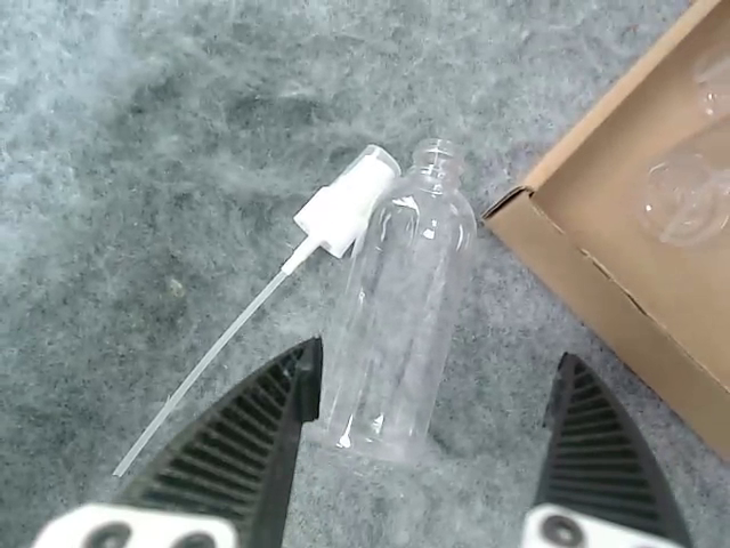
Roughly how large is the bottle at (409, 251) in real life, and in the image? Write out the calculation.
Actual span ≈ 12.9 cm
Endpoints: (358, 452), (439, 139)
Apparent span = √((439 − 358)² + (452 − 139)²) = 323 px
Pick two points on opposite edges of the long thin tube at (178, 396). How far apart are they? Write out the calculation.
Actual span ≈ 10.0 cm
Endpoints: (114, 475), (282, 271)
Apparent span = √((282 − 114)² + (475 − 271)²) = 264 px
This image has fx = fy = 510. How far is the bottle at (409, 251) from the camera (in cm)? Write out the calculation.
Depth = focal length × actual span ÷ apparent span = 510 × 12.9 ÷ 323 = 20.4 cm
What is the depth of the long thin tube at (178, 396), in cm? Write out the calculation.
Depth = focal length × actual span ÷ apparent span = 510 × 10.0 ÷ 264 = 19.3 cm
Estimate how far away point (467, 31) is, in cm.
21.8
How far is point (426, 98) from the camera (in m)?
0.214
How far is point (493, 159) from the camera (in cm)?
21.1
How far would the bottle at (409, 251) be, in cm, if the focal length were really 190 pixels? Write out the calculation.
Depth = focal length × actual span ÷ apparent span = 190 × 12.9 ÷ 323 = 7.6 cm
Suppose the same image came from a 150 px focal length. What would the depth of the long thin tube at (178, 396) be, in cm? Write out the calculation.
Depth = focal length × actual span ÷ apparent span = 150 × 10.0 ÷ 264 = 5.7 cm
